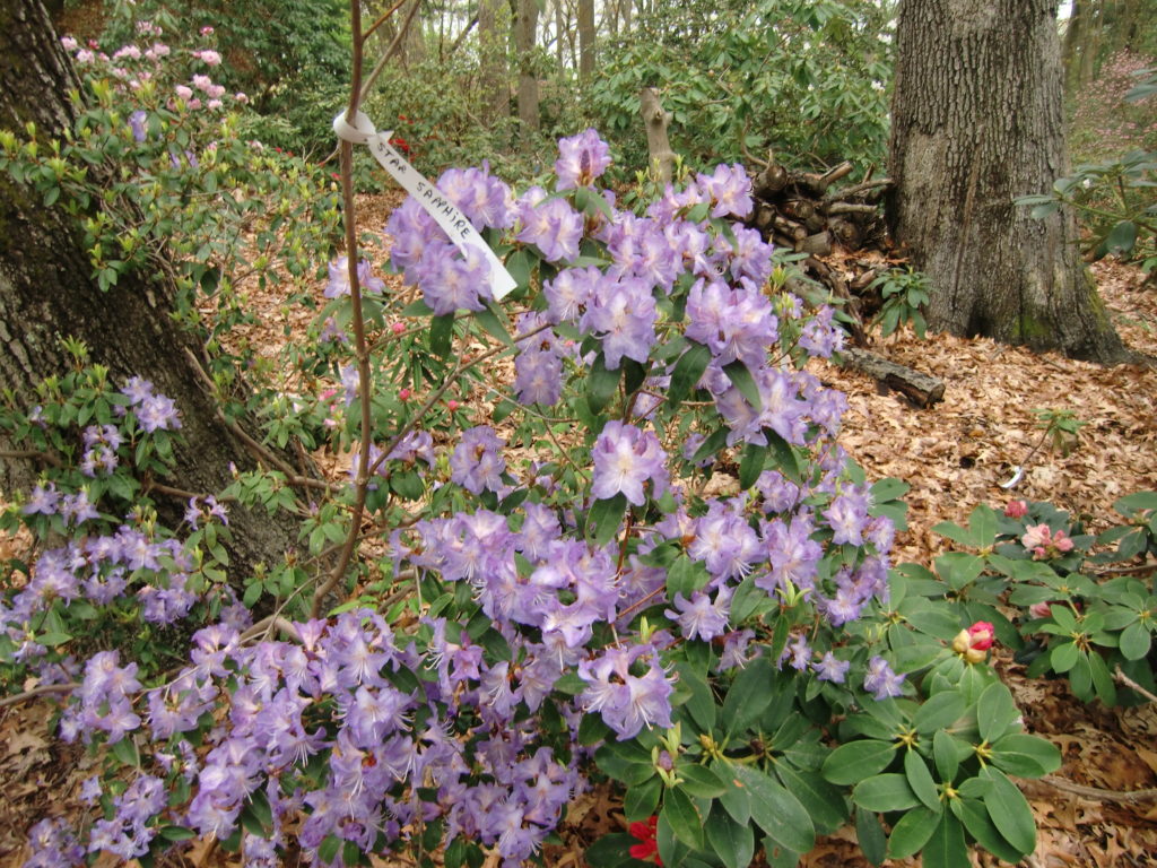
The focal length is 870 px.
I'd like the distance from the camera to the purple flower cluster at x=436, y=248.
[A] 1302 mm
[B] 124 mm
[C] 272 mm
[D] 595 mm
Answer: [D]
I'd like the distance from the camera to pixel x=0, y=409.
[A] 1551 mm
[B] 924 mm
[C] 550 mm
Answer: [B]
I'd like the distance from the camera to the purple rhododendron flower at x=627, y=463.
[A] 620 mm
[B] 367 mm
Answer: [A]
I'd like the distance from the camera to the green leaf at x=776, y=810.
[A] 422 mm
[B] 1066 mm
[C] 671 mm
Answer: [C]
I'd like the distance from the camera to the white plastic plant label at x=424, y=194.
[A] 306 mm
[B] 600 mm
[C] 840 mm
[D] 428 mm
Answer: [B]
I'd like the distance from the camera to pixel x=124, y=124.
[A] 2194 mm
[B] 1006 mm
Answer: [B]
